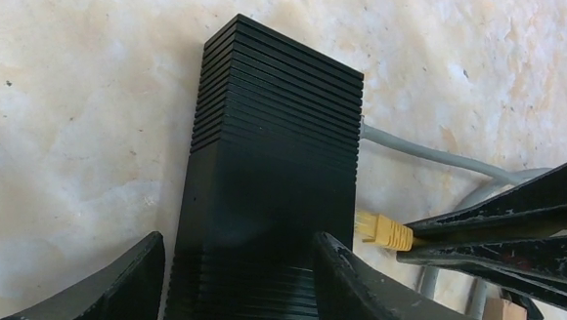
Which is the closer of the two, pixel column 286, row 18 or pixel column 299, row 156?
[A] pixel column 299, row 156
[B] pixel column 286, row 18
A
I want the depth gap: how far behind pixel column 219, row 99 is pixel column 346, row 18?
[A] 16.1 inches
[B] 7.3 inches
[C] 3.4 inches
C
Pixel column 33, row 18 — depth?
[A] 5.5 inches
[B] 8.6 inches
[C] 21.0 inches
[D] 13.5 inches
A
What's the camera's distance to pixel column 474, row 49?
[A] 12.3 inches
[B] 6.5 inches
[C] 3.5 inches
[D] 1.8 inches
A
